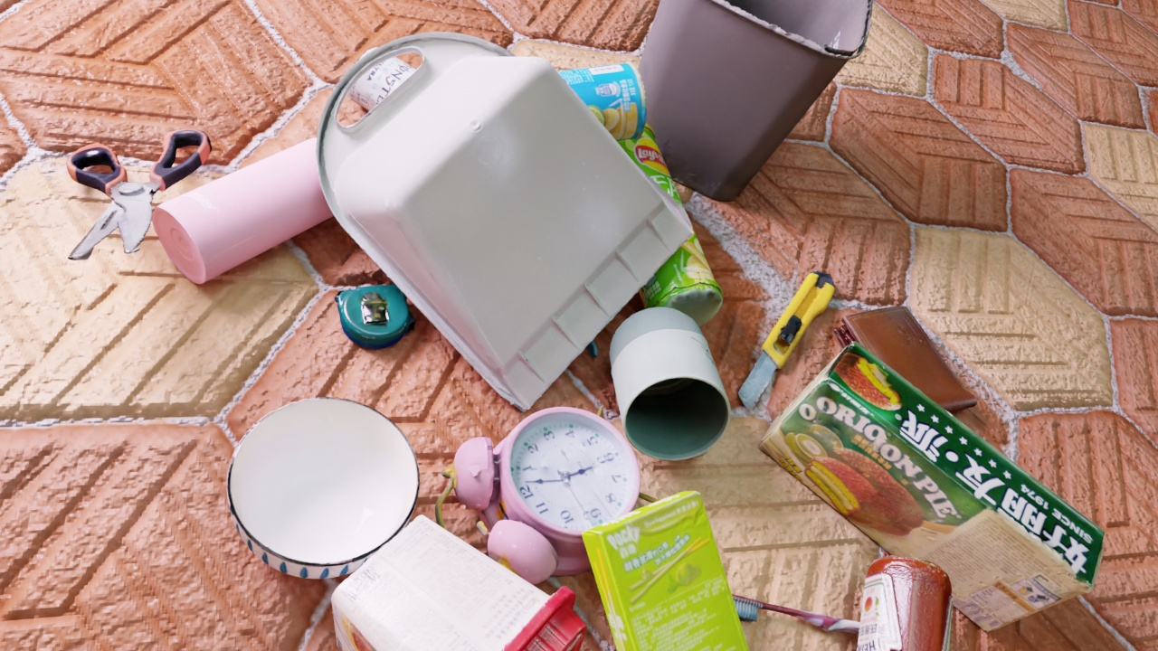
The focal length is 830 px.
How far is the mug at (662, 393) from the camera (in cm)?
66.9
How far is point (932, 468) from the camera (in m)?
0.637
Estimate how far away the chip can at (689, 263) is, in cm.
78.5
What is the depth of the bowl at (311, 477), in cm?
54.2
